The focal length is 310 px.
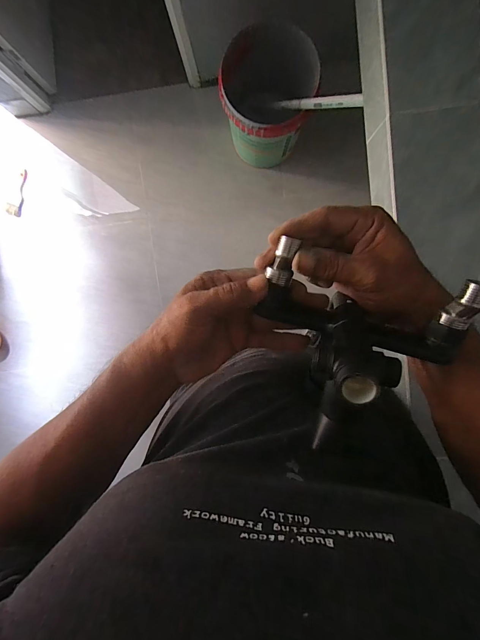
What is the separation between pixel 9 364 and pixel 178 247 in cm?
93.8

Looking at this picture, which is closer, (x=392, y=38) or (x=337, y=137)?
(x=392, y=38)

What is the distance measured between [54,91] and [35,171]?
1.253 ft

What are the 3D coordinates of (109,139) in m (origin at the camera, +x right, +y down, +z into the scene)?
(-0.569, -0.787, 1.335)

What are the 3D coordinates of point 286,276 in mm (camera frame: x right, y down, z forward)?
(41, -37, 264)

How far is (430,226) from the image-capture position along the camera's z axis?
0.513m

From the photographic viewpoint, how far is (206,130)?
4.593ft

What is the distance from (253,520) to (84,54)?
6.529 ft

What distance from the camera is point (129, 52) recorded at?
153.1 cm

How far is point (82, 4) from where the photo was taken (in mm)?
1337

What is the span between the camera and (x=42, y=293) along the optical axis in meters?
1.382

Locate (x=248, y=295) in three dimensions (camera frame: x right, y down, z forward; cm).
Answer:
(0.7, -2.0, 25.4)

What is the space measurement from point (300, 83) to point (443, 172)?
2.243 ft

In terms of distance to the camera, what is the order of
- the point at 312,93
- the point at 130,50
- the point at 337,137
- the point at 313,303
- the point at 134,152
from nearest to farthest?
1. the point at 313,303
2. the point at 312,93
3. the point at 337,137
4. the point at 134,152
5. the point at 130,50

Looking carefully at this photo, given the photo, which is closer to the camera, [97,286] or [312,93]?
[312,93]

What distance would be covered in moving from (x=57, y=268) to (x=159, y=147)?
2.324 ft

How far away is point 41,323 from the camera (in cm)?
138.3

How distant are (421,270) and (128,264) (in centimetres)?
128.7

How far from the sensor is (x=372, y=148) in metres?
0.584

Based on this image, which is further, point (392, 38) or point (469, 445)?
point (392, 38)

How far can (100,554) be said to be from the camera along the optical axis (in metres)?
0.157

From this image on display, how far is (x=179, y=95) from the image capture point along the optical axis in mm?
1365

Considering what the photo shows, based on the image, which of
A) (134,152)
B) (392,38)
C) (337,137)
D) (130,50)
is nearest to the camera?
(392,38)
